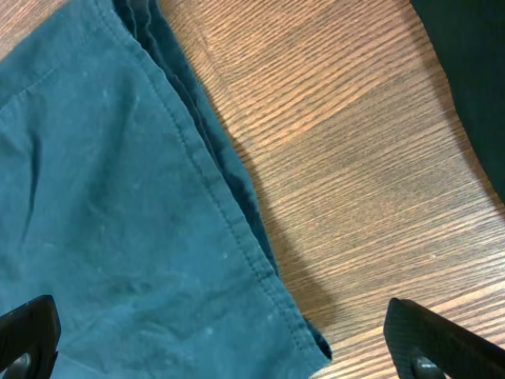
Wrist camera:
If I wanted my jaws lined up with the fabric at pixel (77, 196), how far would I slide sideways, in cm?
10.4 to the left
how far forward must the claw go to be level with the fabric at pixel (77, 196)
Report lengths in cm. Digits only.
13.6
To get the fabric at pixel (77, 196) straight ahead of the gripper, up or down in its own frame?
down
